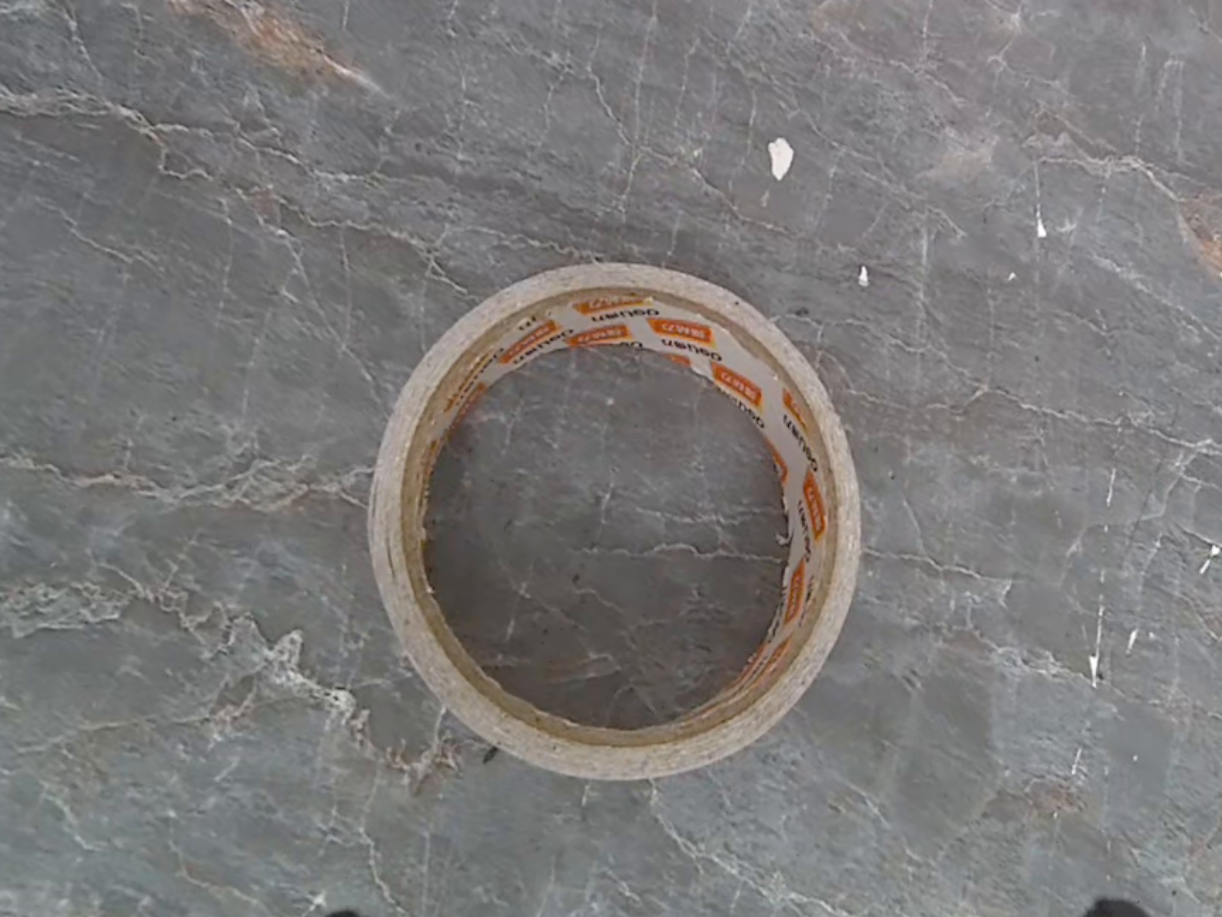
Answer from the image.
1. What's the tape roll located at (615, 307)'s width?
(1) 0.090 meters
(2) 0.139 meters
1
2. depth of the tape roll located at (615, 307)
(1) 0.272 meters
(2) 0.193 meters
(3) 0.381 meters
2
